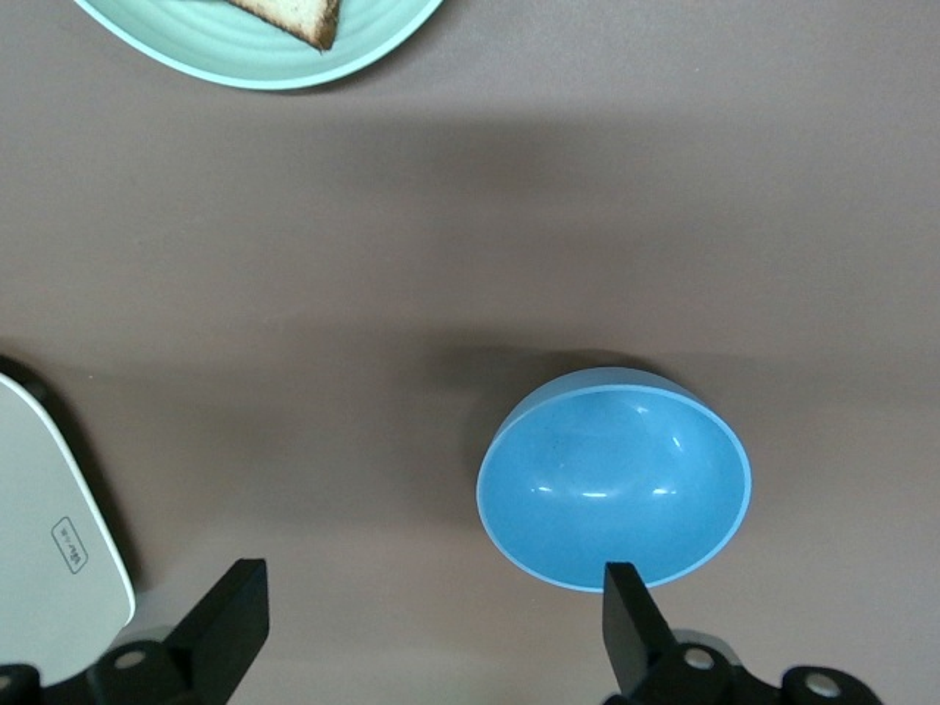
What left/right and up/down correction puts the green bowl at (210, 40) dead ahead of the jaws? Answer in a sentence.
The planar move that aligns the end effector with the green bowl at (210, 40) is 100 mm left and 189 mm up.
distance left right from fingers to the blue bowl at (608, 466)? Answer in a sentence.
The arm's lateral step to align the jaws with the blue bowl at (608, 466) is 88 mm right.
How far does the arm still need to advance before the fingertips are even with the green bowl at (210, 40)? Answer in a sentence.
Moving straight along its axis, the tool tip reaches the level of the green bowl at (210, 40) after 89 mm.
Quick check: fingertips to the blue bowl at (608, 466), along the approach axis, how far? Answer in a sentence.
Looking down the gripper's axis, the fingertips are behind the blue bowl at (608, 466) by 166 mm.
